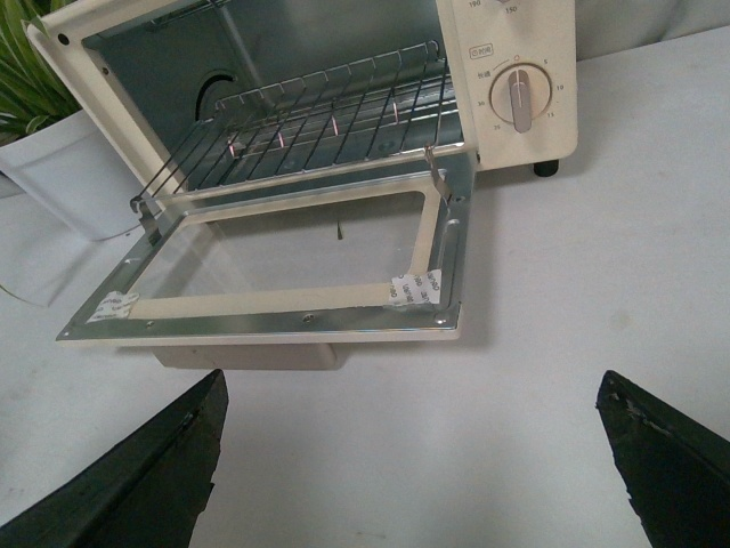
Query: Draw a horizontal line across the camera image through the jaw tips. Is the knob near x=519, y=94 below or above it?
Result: The knob near x=519, y=94 appears above the jaw tips in the camera image.
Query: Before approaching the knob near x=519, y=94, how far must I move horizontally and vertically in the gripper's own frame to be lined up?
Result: It's 0.082 m to the right and 0.031 m up.
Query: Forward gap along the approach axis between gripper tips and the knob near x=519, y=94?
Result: Approx. 0.210 m.
